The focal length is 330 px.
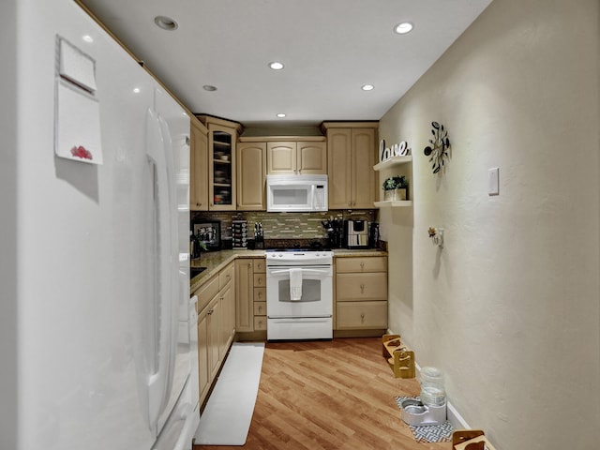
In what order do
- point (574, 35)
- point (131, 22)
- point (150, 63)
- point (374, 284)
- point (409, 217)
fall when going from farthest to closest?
point (374, 284) > point (409, 217) > point (150, 63) > point (131, 22) > point (574, 35)

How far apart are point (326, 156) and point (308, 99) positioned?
2.83 feet

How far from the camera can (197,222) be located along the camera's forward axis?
3658 millimetres

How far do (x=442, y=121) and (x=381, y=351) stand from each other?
2.16 metres

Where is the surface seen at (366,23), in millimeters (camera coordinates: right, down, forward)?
(367, -1118, 1847)

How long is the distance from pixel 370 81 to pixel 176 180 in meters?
2.20

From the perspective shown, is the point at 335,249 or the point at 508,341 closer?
the point at 508,341

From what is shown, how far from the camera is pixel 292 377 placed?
2664 millimetres

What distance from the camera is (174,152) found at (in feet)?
3.02

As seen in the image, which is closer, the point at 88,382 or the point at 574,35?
the point at 88,382

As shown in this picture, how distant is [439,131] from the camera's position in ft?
7.26

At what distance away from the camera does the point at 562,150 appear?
1.22m

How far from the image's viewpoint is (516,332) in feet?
4.90

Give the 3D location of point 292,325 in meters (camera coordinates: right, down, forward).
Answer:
(-0.08, 1.03, 3.40)

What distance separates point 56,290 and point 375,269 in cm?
324

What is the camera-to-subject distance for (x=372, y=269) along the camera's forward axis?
3486 mm

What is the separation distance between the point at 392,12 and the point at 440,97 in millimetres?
703

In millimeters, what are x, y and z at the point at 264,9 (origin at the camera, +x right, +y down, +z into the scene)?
(-181, -1111, 1715)

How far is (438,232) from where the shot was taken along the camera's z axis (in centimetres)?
226

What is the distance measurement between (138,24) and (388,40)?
145 centimetres

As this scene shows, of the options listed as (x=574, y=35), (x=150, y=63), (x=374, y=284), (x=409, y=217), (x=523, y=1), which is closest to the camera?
(x=574, y=35)

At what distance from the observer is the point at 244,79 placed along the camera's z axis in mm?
2588

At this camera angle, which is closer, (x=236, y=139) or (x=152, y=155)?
(x=152, y=155)
